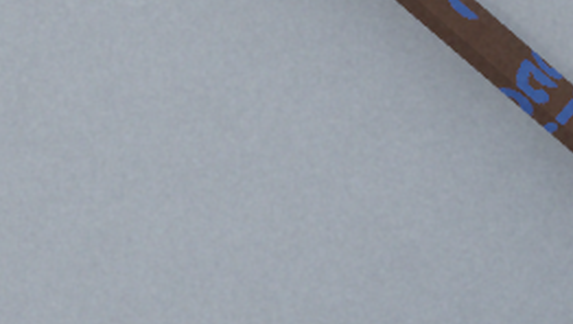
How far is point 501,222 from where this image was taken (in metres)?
0.195

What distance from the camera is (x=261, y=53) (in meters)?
0.193

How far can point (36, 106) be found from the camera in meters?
0.194

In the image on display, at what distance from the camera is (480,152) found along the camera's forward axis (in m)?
0.194

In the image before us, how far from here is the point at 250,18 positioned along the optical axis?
7.57 inches

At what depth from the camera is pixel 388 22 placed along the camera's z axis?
0.192 meters

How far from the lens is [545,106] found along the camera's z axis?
7.31 inches

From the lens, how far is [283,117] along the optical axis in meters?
0.194
